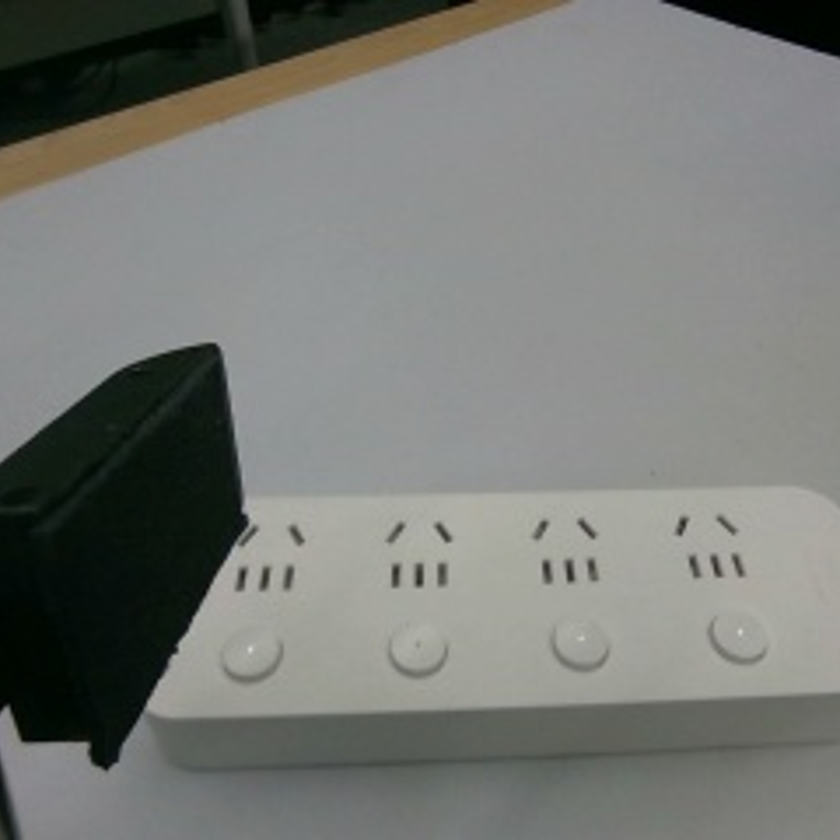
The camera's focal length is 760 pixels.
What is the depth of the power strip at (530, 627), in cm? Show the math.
Physical size ≈ 7.2 cm
Edge pixels: (526, 496), (535, 755)
Size in the image = √((535 - 526)² + (755 - 496)²) = 259 px
Depth = focal length · physical size / size in the image = 760 · 7.2 / 259 = 21.1 cm
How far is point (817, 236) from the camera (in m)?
0.40
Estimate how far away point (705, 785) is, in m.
0.20
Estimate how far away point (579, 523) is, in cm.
22.5
